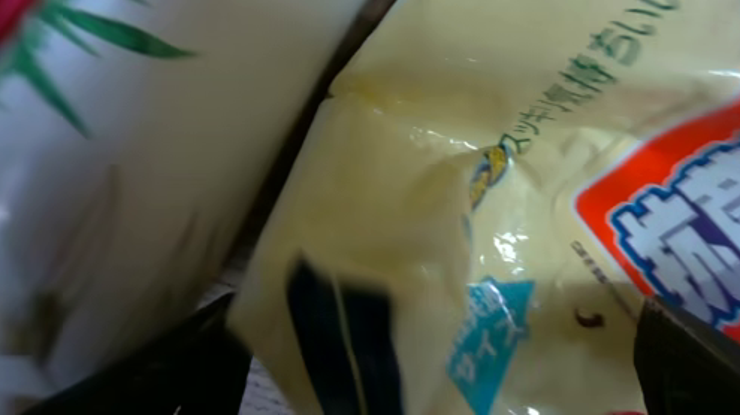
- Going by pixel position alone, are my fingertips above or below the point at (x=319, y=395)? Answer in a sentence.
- In the image, the fingertips are above the point at (x=319, y=395).
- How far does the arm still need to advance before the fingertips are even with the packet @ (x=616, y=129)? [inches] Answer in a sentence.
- In the pointing direction, the distance still to close between the jaws and the packet @ (x=616, y=129) is 0.5 inches.
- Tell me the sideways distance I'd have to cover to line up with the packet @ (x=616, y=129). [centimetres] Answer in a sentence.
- To line the gripper up with the packet @ (x=616, y=129), it needs to move 3.3 centimetres to the right.
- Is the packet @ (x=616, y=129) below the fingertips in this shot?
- No.
